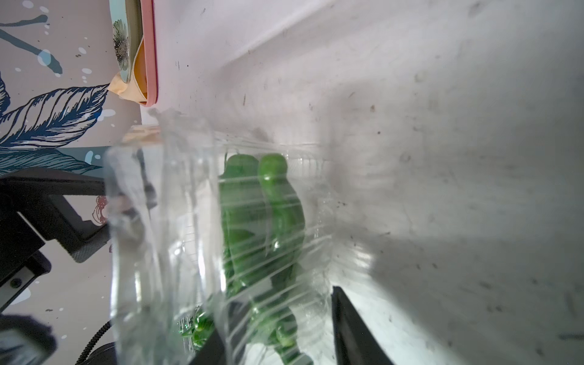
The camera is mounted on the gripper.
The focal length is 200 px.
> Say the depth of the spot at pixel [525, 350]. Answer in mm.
67
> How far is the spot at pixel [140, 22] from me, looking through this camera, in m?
0.331
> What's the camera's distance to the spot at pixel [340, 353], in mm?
83
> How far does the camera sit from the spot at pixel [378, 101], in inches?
3.4
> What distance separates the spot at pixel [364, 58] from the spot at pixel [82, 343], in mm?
808
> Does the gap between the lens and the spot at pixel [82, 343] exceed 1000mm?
No
